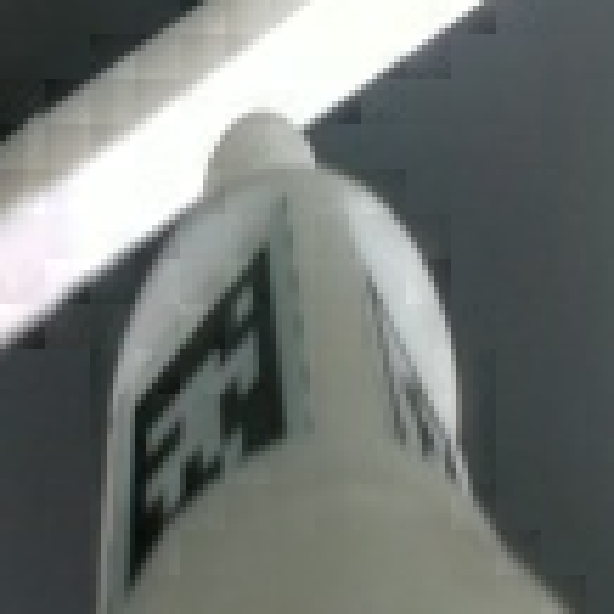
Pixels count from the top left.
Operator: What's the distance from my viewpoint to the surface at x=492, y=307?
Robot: Around 11.4 in.
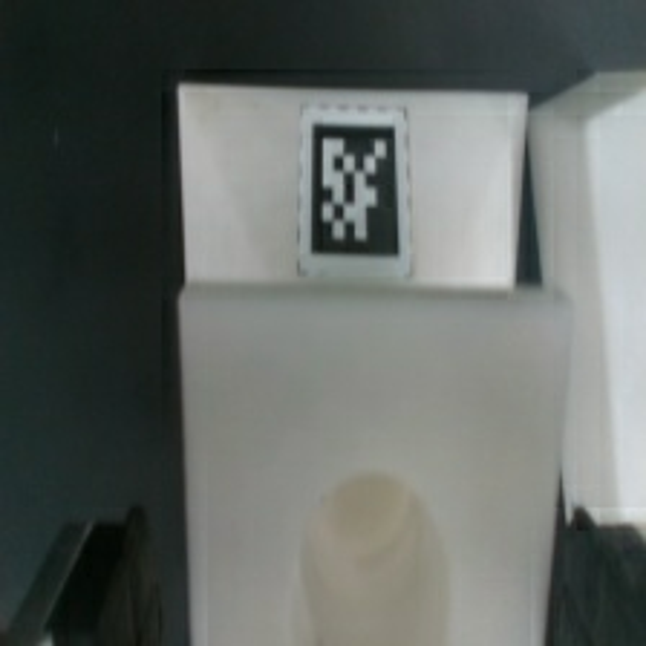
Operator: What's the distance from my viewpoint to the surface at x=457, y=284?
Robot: Around 4.3 in.
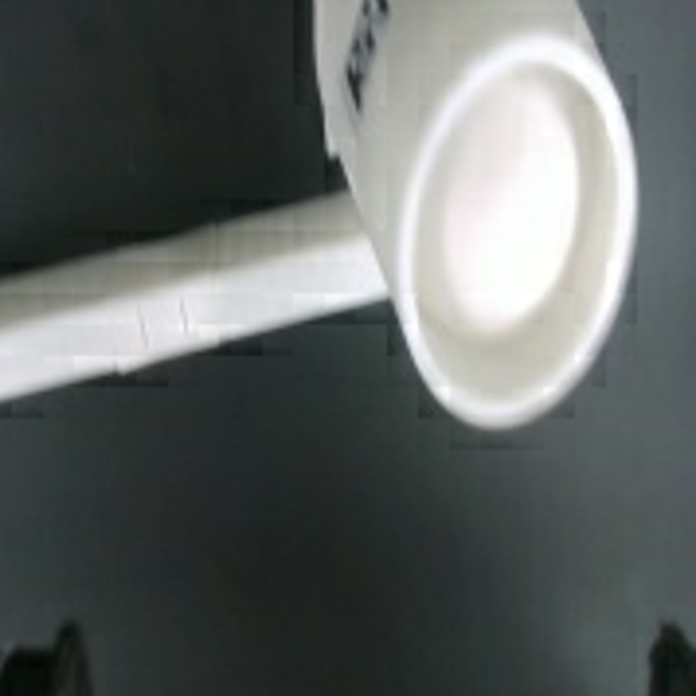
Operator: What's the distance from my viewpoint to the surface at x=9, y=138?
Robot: Around 11.5 in.
